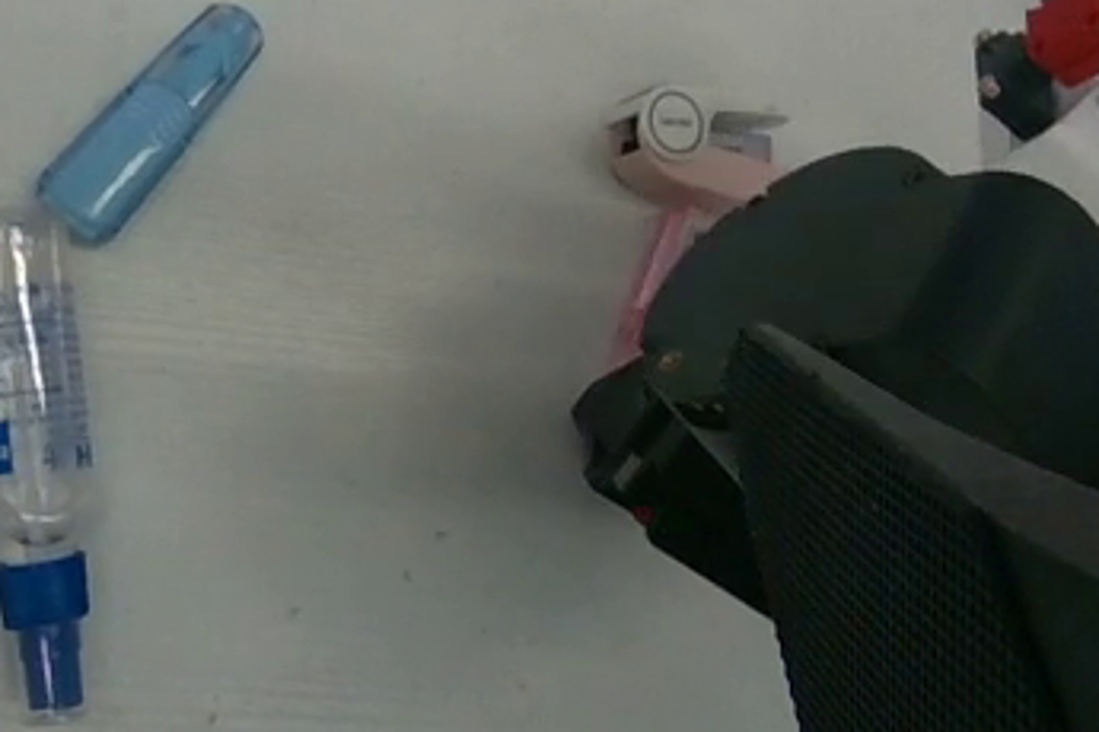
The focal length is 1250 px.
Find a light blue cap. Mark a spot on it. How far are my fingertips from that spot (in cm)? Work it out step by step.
Where the fingertips would meet: at (339, 415), depth: about 14.8 cm
Light blue cap: at (144, 122), depth: about 35.3 cm
Ahead = object depth - fingertip depth = 35.3 - 14.8 = 20.5 cm
Right of the fingertips: about -6.7 cm
Down from the fingertips: about -4.9 cm
Total distance = sqrt(ahead^2 + right^2 + down^2) = sqrt(20.5^2 + (-6.7)^2 + (-4.9)^2) = 22.1 cm
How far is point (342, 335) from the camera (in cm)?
37.7
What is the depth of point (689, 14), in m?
0.447
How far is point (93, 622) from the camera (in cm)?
33.6
